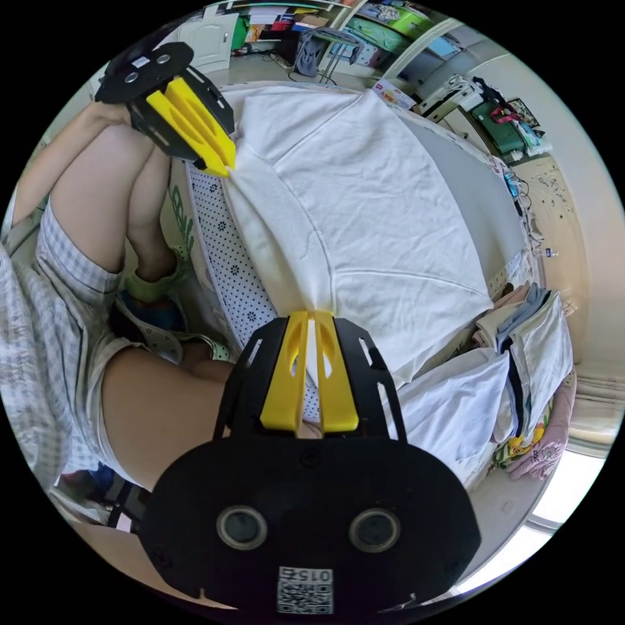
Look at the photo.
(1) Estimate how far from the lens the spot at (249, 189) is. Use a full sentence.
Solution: The spot at (249, 189) lies at roughly 183mm from the camera.
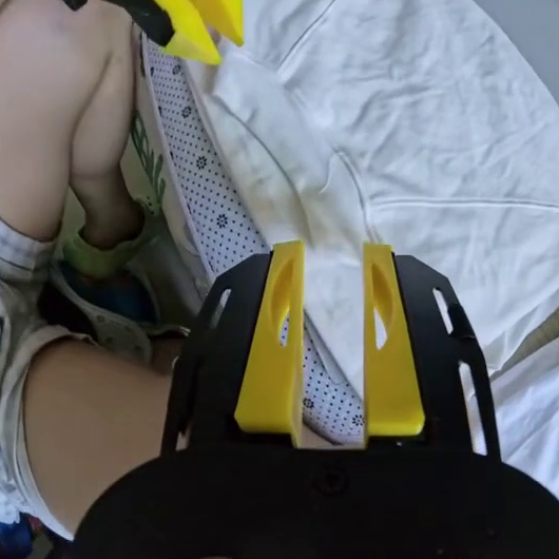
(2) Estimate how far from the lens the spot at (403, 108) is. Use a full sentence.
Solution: The spot at (403, 108) lies at roughly 256mm from the camera.
